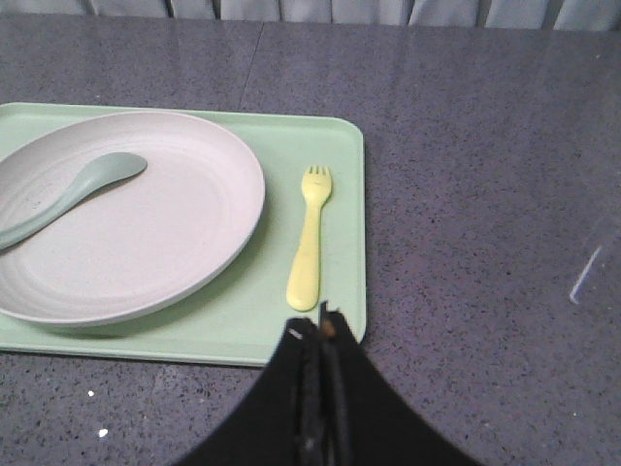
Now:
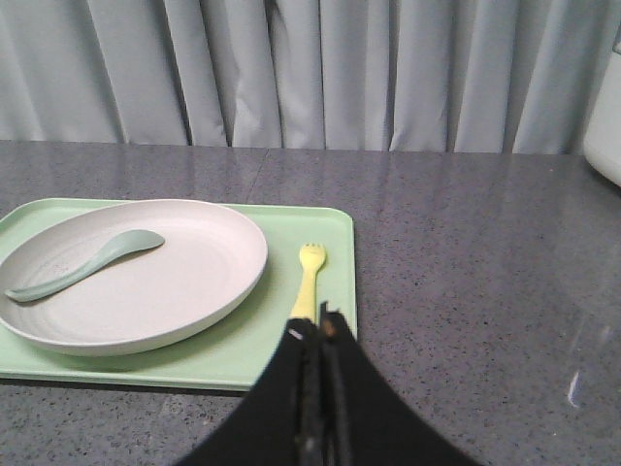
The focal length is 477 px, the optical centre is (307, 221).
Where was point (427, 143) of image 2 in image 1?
[454, 13]
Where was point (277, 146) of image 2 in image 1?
[275, 18]
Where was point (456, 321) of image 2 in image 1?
[476, 271]
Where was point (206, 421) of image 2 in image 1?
[203, 399]
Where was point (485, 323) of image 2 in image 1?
[508, 274]
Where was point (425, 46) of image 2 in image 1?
out of view
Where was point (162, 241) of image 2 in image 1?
[144, 165]
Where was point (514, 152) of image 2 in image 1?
[556, 29]
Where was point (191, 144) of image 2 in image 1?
[172, 15]
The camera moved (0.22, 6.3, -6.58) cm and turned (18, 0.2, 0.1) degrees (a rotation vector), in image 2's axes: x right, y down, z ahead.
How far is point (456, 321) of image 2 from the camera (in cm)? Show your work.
Match in image 1: (476, 271)
Lens distortion: small
Without the rotation = (476, 271) rotated by (-18, -0.2, -0.1) degrees = (489, 433)
Parallax in y = 433 - 321 = 112 px
Pixels from centre = 433 - 221 = 212 px
Depth = (focal length × move down - pixels from centre × move ahead) / parallax = (477 × 6.3 - 212 × (-6.58)) / 112 = (3005.1 - (-1394.96)) / 112 = 4400.06 / 112 = 39.3 cm
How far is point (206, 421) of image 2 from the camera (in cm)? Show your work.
Match in image 1: (203, 399)
Lens distortion: small
Without the rotation = (203, 399) rotated by (-18, -0.2, -0.1) degrees = (181, 600)
Parallax in y = 600 - 421 = 179 px
Pixels from centre = 600 - 221 = 379 px
Depth = (focal length × move down - pixels from centre × move ahead) / parallax = (477 × 6.3 - 379 × (-6.58)) / 179 = (3005.1 - (-2493.82)) / 179 = 5498.92 / 179 = 30.7 cm
